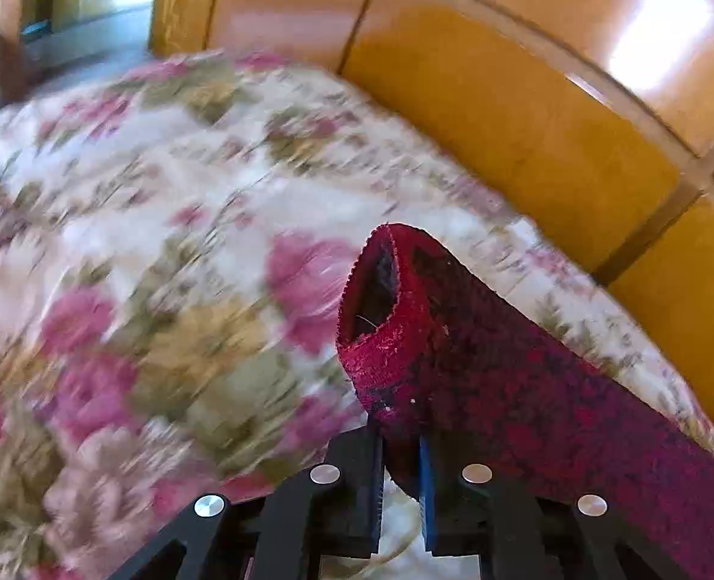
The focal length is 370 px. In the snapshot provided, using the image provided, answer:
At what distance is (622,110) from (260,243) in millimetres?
302

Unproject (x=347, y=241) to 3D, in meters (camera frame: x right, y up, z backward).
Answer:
(-0.005, 0.028, -0.210)

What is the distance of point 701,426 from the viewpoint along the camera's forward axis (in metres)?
0.21

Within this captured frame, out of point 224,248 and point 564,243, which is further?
point 564,243

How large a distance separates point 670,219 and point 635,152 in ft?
0.22

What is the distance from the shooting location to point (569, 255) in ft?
1.06

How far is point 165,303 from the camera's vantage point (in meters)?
0.16

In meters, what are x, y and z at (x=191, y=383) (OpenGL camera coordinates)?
(-0.070, -0.038, -0.141)

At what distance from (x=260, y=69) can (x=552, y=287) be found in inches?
12.62

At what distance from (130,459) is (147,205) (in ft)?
0.45

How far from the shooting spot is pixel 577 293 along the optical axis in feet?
0.82

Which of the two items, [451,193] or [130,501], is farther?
[451,193]

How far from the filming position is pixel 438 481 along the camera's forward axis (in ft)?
0.23

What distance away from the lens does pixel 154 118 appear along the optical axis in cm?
22.8

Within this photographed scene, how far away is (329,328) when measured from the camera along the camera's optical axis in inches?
6.88

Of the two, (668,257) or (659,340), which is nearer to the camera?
(668,257)

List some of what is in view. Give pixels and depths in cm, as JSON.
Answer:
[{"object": "glossy wooden headboard", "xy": [581, 87], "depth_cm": 24.4}, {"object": "floral bedspread", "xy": [97, 300], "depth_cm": 14.7}]

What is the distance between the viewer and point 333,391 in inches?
6.21
